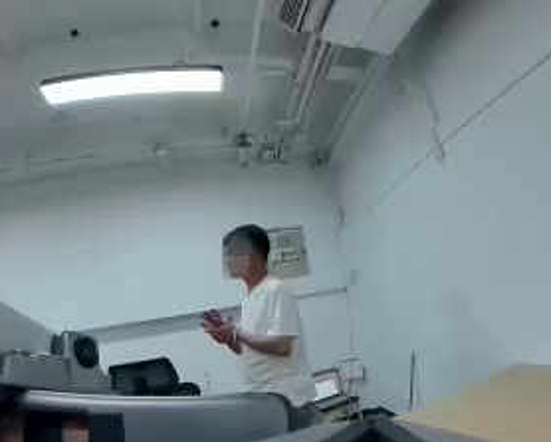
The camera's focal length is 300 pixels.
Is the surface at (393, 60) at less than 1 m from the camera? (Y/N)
N
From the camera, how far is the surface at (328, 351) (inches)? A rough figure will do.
Roughly 114 in from the viewpoint.
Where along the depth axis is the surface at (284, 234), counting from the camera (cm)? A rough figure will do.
I'd estimate 321 cm.
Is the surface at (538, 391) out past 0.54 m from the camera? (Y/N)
Y
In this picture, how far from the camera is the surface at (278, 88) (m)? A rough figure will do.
Estimated at 2.68 m.
